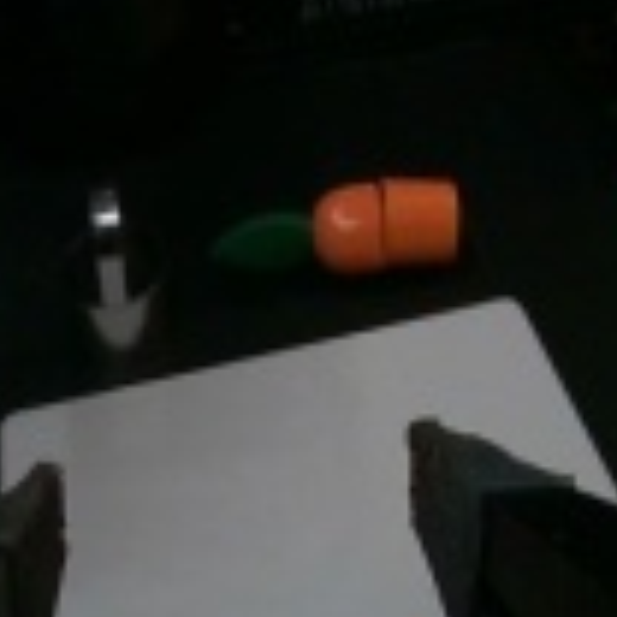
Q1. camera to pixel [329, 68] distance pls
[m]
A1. 0.663 meters

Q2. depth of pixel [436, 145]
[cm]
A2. 60.4 centimeters

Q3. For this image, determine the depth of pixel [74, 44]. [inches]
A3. 23.9 inches

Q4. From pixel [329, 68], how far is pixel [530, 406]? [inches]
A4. 10.9 inches

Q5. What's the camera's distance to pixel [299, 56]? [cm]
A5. 67.0 centimeters

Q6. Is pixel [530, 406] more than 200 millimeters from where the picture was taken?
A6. yes

